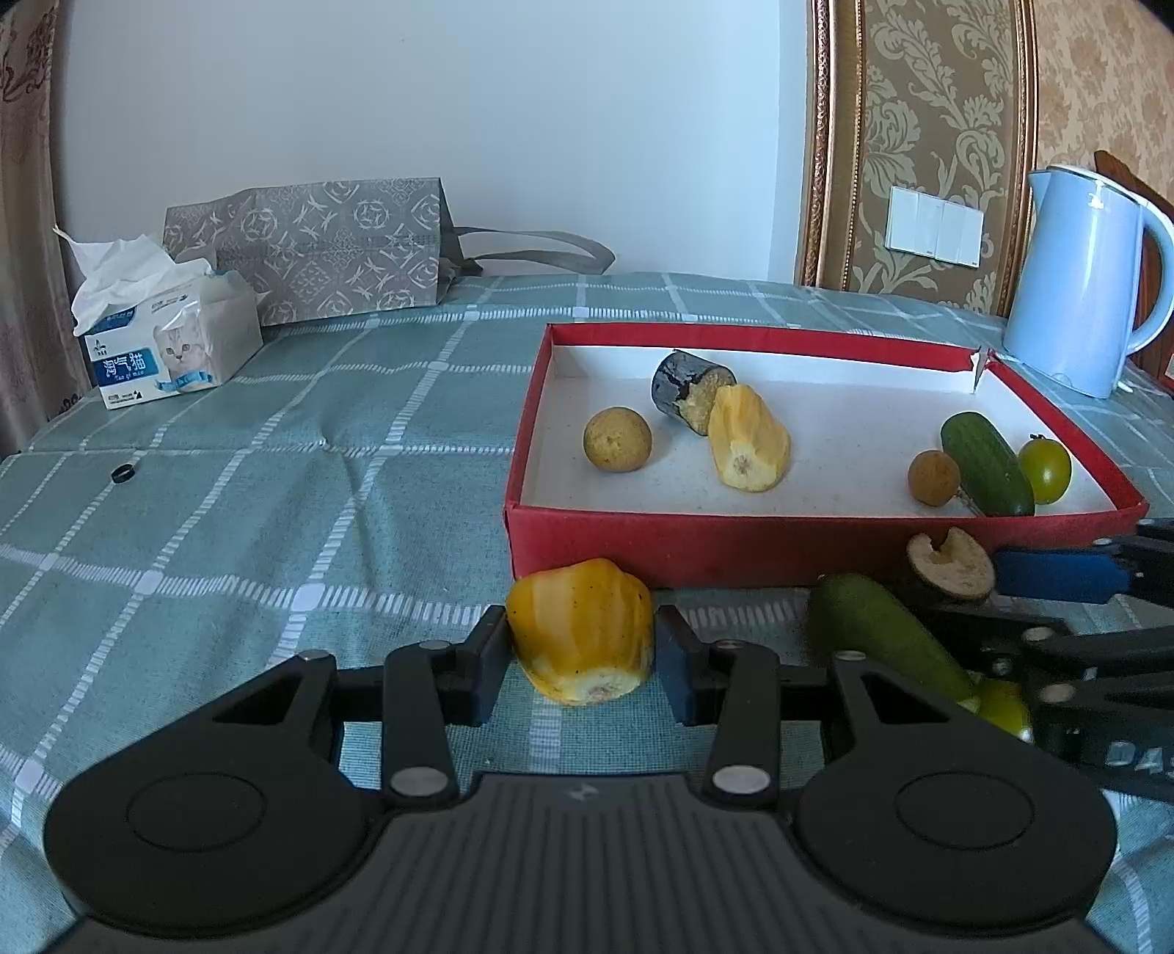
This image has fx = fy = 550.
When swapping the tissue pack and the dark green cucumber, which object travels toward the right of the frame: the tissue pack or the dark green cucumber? the tissue pack
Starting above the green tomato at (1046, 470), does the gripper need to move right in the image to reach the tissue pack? no
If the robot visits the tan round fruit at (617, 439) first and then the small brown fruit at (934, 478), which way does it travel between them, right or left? right
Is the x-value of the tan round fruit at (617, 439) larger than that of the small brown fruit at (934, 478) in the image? no
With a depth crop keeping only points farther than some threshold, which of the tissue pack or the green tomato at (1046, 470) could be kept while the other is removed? the tissue pack
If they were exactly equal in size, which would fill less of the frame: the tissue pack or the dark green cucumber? the tissue pack
